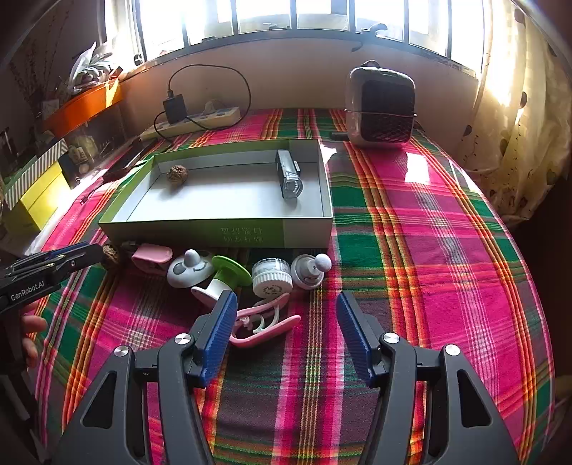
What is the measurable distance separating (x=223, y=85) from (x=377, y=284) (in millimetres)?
566

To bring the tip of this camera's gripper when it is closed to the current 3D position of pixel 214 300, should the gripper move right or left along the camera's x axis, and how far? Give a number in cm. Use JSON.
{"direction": "left", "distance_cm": 4.5}

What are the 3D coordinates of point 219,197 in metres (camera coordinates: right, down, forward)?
(-0.074, -0.049, 0.240)

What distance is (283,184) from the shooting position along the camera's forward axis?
21.4cm

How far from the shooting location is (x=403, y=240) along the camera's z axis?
0.608ft

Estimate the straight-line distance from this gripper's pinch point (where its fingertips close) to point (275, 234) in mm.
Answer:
61

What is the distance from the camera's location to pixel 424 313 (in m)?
0.137

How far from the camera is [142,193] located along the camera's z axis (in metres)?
0.254

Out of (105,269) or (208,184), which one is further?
(208,184)

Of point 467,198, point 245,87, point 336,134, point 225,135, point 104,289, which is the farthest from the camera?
point 245,87

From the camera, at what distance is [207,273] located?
0.154 m

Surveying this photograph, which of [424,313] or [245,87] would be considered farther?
[245,87]

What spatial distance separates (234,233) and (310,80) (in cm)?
47.4

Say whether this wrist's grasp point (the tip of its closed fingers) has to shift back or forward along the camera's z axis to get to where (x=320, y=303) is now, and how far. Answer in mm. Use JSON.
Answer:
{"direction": "forward", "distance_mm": 23}

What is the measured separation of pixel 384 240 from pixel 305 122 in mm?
332

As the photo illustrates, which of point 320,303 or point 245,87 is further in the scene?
point 245,87

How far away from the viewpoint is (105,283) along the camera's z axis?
0.553ft

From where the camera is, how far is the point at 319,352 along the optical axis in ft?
0.421

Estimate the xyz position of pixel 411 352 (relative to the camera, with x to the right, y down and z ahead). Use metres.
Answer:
(0.047, 0.042, 0.063)

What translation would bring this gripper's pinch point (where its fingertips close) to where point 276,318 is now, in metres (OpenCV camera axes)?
(-0.006, 0.013, 0.005)

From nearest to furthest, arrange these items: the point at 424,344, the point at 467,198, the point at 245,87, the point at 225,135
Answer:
the point at 424,344
the point at 467,198
the point at 225,135
the point at 245,87

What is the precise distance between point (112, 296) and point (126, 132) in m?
0.611

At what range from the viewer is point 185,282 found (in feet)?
0.476

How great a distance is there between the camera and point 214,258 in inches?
5.86

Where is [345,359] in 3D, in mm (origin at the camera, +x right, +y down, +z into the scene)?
(39, 77, 123)

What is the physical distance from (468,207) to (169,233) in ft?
1.163

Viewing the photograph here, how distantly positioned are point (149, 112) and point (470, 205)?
2.571 feet
